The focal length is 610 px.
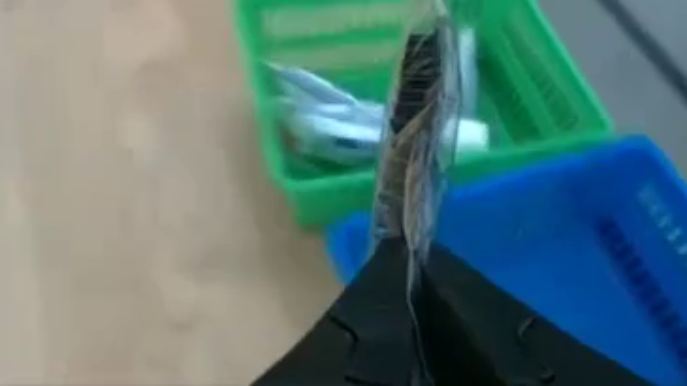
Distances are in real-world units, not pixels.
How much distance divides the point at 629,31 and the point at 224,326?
65.95 inches

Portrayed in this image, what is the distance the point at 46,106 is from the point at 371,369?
0.984 ft

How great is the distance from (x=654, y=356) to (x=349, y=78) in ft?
0.645

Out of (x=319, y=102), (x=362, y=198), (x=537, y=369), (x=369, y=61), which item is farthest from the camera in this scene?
(x=369, y=61)

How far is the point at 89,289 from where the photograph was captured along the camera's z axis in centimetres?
26.7

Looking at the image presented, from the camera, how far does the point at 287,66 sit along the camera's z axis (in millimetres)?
308

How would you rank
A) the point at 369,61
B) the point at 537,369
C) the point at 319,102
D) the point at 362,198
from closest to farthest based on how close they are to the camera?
1. the point at 537,369
2. the point at 362,198
3. the point at 319,102
4. the point at 369,61

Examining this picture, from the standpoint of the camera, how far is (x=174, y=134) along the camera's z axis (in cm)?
31.5

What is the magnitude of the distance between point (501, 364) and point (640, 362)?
24.4cm

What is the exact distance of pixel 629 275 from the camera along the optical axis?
28.6cm

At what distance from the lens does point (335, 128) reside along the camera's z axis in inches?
10.77

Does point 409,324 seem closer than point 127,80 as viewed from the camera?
Yes

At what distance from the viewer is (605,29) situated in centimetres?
163.1

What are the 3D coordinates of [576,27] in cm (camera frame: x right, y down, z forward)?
(62.1, -44.1, 161.2)

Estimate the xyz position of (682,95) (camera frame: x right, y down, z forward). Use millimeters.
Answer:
(852, -247, 1528)

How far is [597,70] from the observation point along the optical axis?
1531 mm

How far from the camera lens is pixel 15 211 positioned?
0.922ft

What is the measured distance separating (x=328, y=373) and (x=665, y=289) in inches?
9.73

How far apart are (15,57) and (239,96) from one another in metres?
0.122

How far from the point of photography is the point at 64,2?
35.3 cm

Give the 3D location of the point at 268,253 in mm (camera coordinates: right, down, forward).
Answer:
(-35, 27, 287)

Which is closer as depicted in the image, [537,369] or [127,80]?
[537,369]

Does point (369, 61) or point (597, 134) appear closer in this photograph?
point (597, 134)
